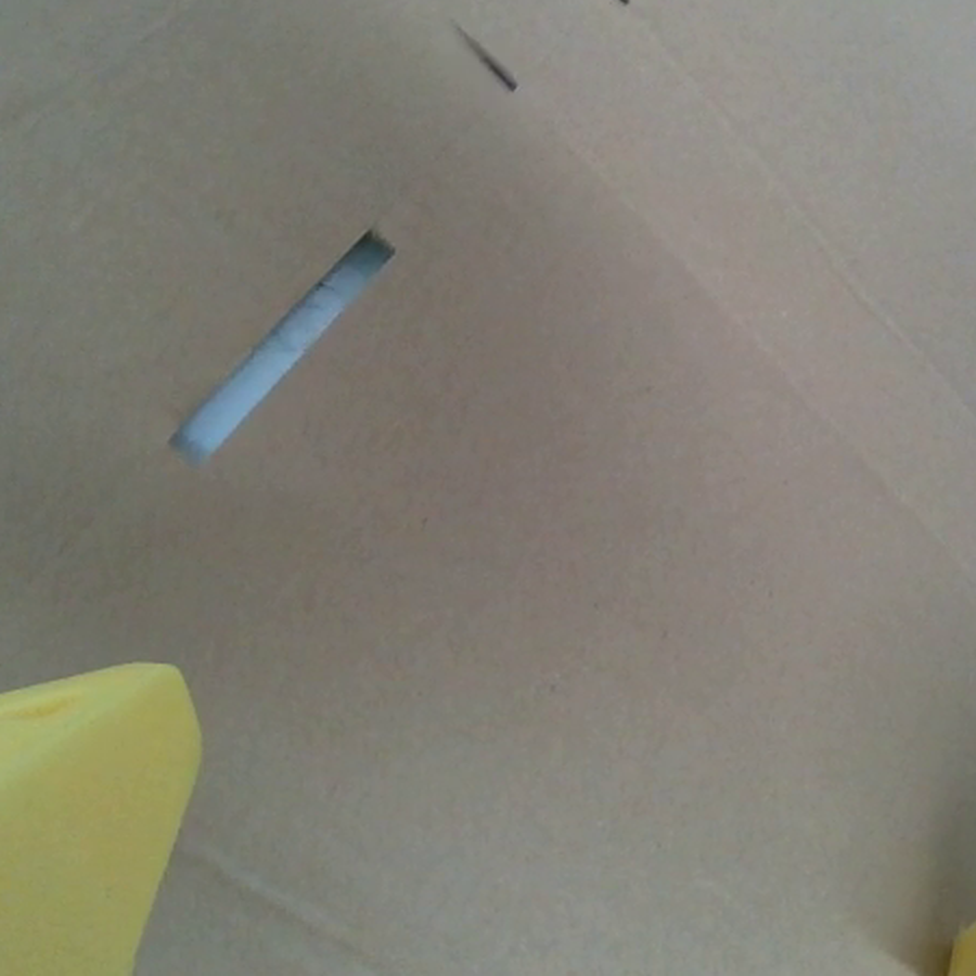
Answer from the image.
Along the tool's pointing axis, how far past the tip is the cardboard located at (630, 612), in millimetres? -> roughly 87 mm
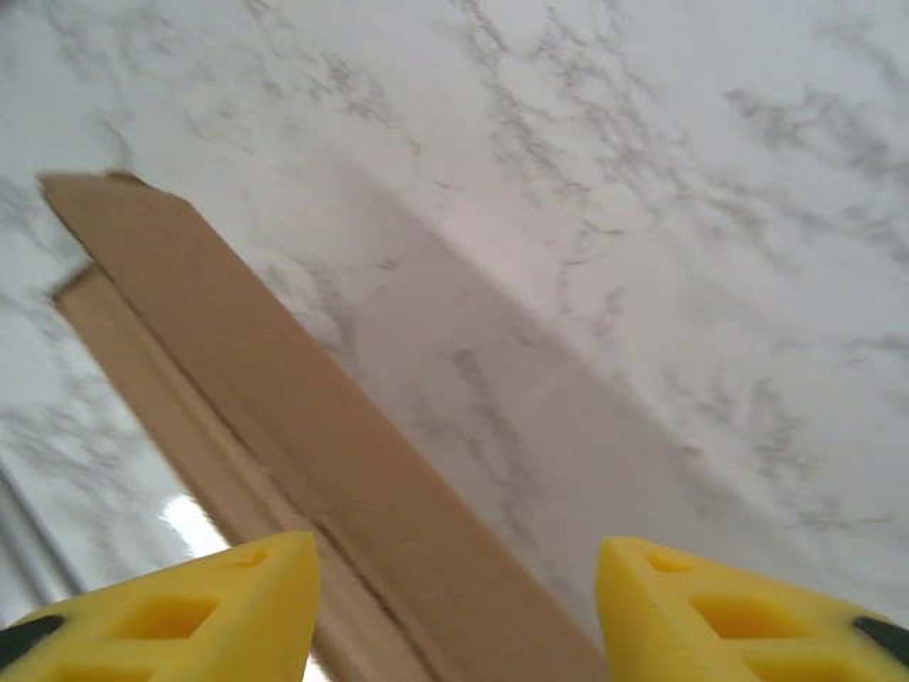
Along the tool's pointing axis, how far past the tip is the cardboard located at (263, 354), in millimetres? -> roughly 92 mm
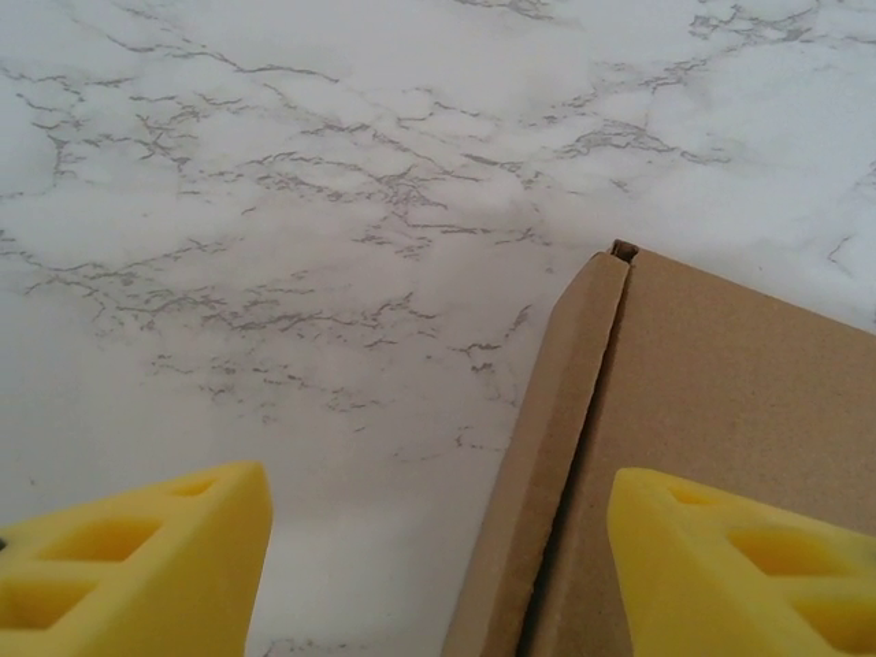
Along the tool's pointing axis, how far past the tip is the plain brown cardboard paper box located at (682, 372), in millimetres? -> roughly 38 mm
